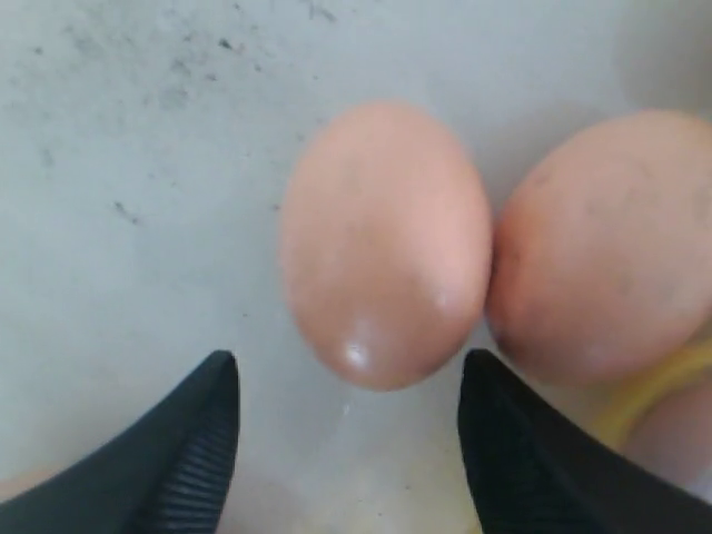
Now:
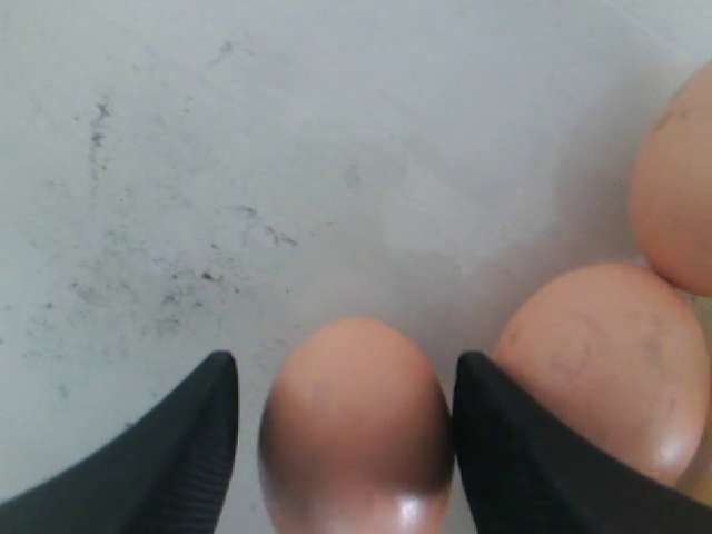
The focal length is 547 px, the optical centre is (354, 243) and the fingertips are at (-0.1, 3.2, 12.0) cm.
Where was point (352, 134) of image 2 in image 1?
out of view
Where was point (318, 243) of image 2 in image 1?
[359, 23]
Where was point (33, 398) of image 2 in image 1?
[13, 160]
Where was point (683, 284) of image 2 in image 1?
out of view
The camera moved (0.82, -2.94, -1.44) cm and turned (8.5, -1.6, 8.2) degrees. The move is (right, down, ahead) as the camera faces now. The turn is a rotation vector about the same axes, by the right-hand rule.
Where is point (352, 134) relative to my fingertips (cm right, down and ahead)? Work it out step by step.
In image 1: out of view, so can't triangulate
Depth ≈ 13.6 cm
Right of the camera = (x − centre x) × depth ÷ focal length = (352 − 354) × 13.6 ÷ 547 = 0.0 cm
Down from the camera = (y − centre y) × depth ÷ focal length = (134 − 243) × 13.6 ÷ 547 = -2.7 cm
From the fingertips = (right, down, depth) − fingertips = (0.0, -2.7, 13.6) − (-0.1, 3.2, 12.0) = (0.1, -5.9, 1.6) cm
Between the fingers? no
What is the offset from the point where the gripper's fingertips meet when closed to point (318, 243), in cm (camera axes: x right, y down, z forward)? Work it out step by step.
In image 1: (359, 23)
Lens distortion: small
Without the rotation = (359, 23) rotated by (-8.5, 1.6, -8.2) degrees = (349, 113)
Parallax in y = 113 − 243 = -130 px
Pixels from centre = 113 − 243 = -130 px
Depth = (focal length × move down − pixels from centre × move ahead) ÷ parallax = (547 × (-2.94) − (-130) × (-1.44)) ÷ (-130) = (-1608.18 − 187.2) ÷ (-130) = -1795.38 ÷ (-130) = 13.8 cm
Right of the camera = (x − centre x) × depth ÷ focal length = (318 − 354) × 13.8 ÷ 547 = -0.9 cm
Down from the camera = (y − centre y) × depth ÷ focal length = (243 − 243) × 13.8 ÷ 547 = 0.0 cm
From the fingertips = (right, down, depth) − fingertips = (-0.9, 0.0, 13.8) − (-0.1, 3.2, 12.0) = (-0.8, -3.2, 1.8) cm
Between the fingers? no
